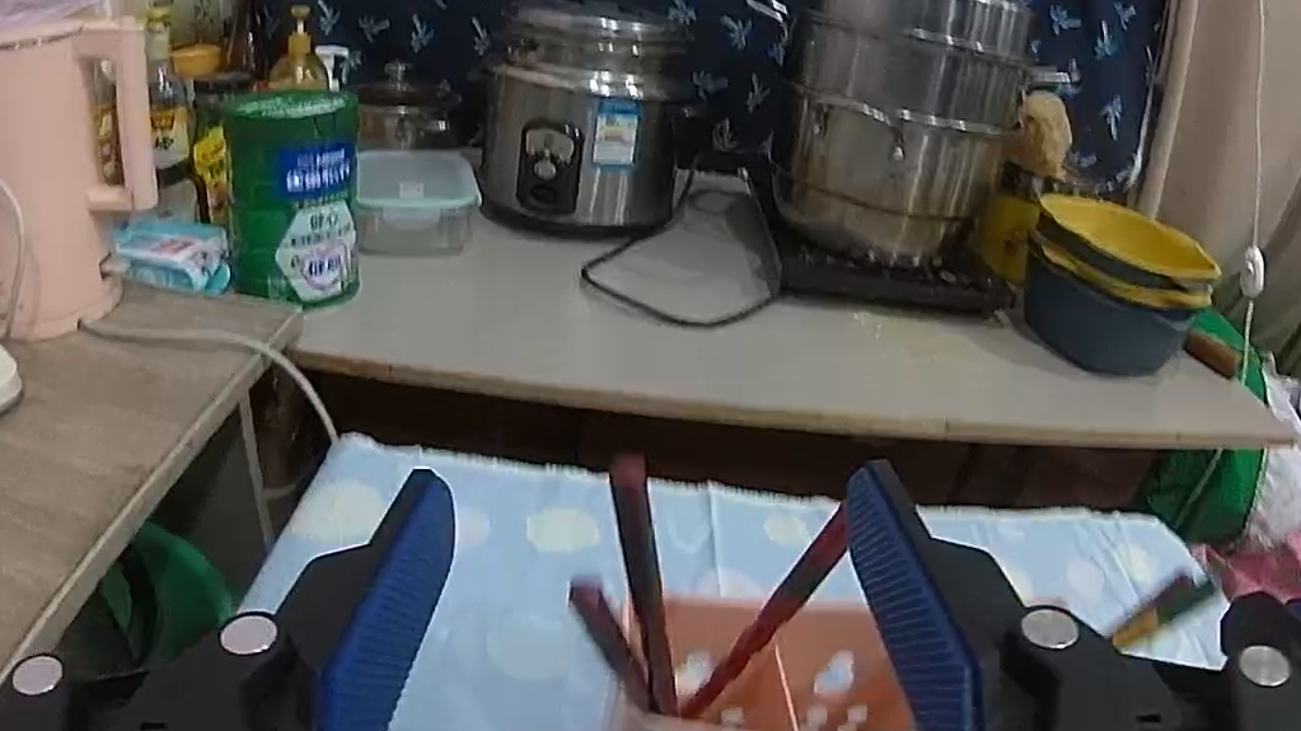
Q1. From the camera's own point of view, is the green tin at pixel [291, 197] toward its left or right? Format: JSON
A1. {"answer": "left"}

Q2. Seen from the camera, does reaching the rice cooker from its right put the hand between the pink kettle and the rice cooker? Format: JSON
A2. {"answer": "no"}

Q3. To group a napkin with the green tin at pixel [291, 197], which side of the photo, left or right, should it be placed on? Format: JSON
A3. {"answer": "left"}

Q4. If the robot finishes with the rice cooker and moves on to the pink kettle, is its sideways motion in the image to the left or right? Format: JSON
A4. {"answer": "left"}

Q5. Relative to the pink kettle, does the rice cooker belong to the foreground or the background of the shot? Format: JSON
A5. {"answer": "the background"}

